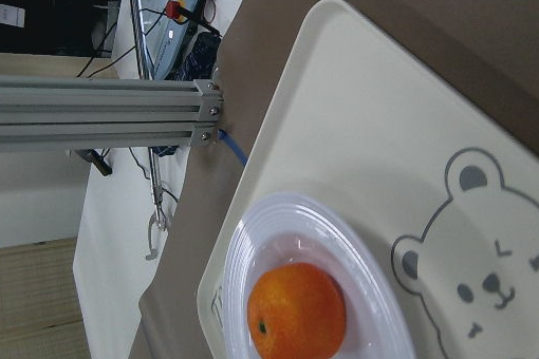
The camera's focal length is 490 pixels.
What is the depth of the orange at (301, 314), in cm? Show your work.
Physical size ≈ 6.7 cm
Opposite edges: (250, 327), (344, 304)
Apparent size = √((344 - 250)² + (327 - 304)²) = 97 px
Distance from the camera = focal length · physical size / apparent size = 490 · 6.7 / 97 = 33.8 cm
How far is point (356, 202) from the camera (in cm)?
33.9
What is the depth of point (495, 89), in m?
0.26
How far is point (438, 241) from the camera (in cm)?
28.3
